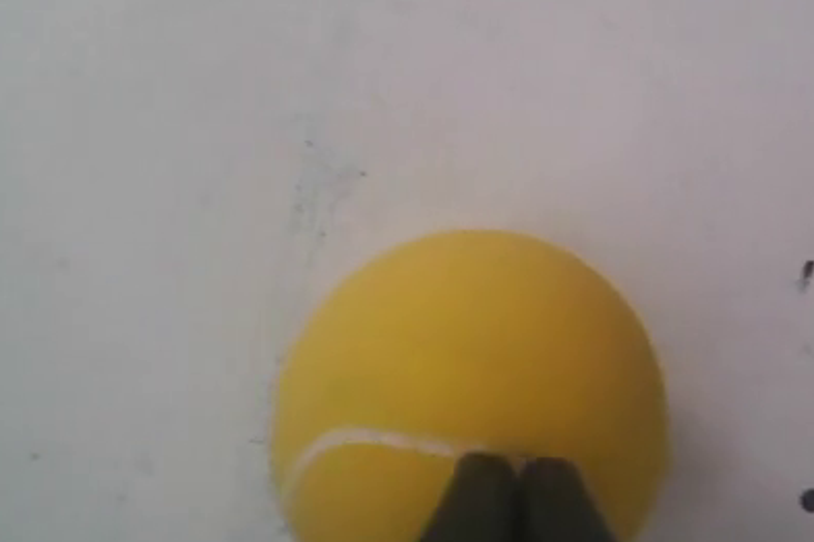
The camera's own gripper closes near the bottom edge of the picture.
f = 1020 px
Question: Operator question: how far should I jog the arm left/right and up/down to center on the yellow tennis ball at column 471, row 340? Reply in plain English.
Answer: You'd go 0.5cm left and 1.6cm up.

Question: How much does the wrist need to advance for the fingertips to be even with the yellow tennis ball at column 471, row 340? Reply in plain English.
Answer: Approximately 1.9cm.

